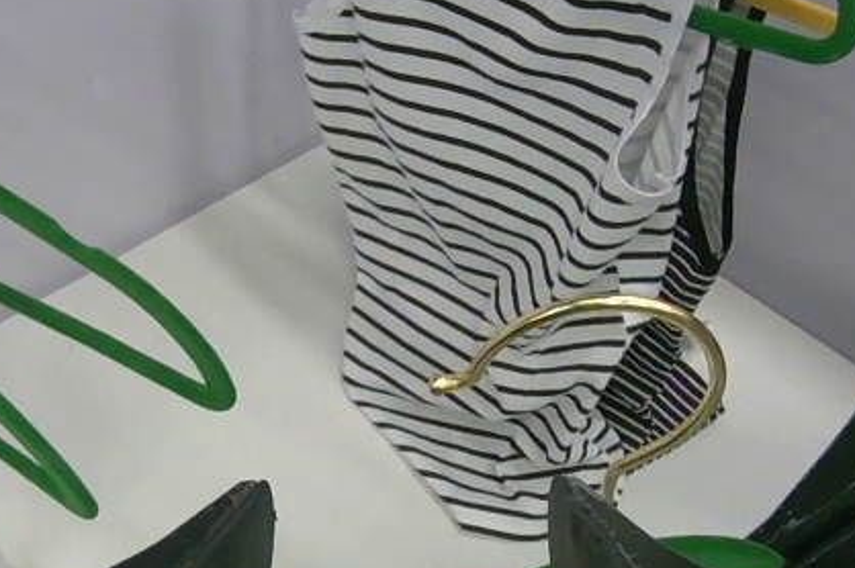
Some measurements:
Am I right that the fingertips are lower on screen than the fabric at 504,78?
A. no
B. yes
B
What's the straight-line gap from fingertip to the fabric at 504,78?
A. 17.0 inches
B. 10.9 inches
A
